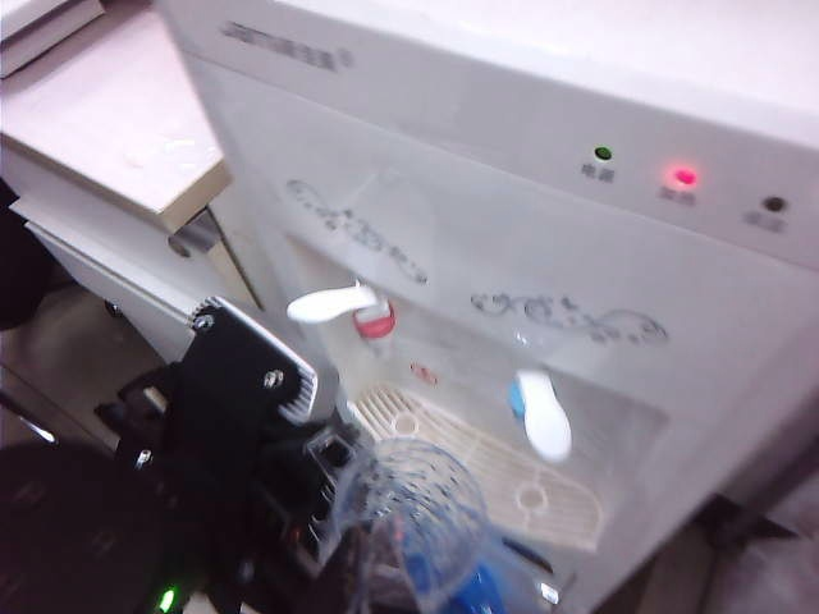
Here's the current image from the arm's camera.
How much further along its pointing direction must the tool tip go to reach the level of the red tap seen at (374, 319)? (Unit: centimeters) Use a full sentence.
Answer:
Counting only the direction the gripper points, the red tap seen at (374, 319) is ahead of the jaw tips by 22.2cm.
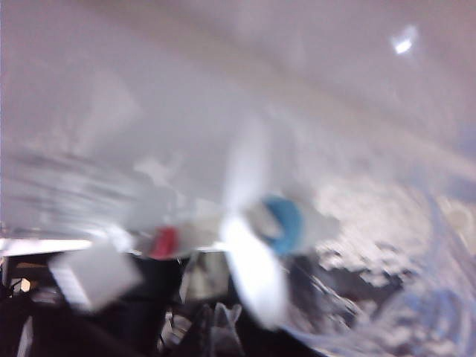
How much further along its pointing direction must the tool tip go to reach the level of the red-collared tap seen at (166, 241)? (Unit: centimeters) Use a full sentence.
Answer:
Counting only the direction the gripper points, the red-collared tap seen at (166, 241) is ahead of the jaw tips by 9.7cm.
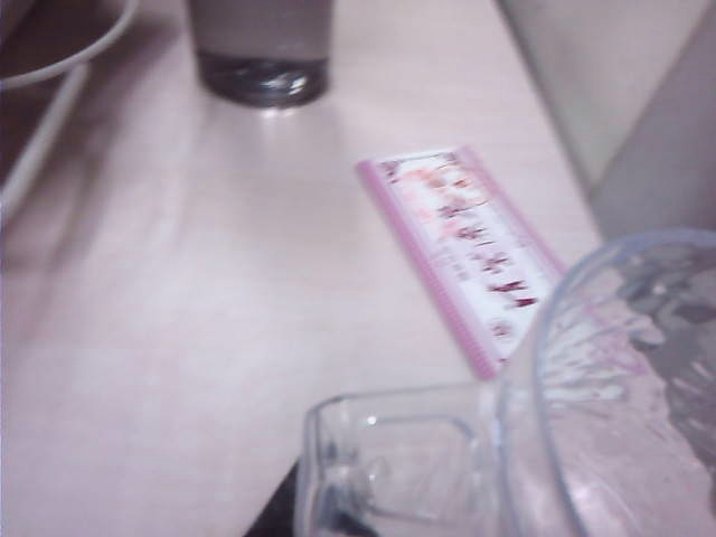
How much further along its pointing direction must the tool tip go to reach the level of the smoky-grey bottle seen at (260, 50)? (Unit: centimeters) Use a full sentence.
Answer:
Counting only the direction the gripper points, the smoky-grey bottle seen at (260, 50) is ahead of the jaw tips by 19.8cm.
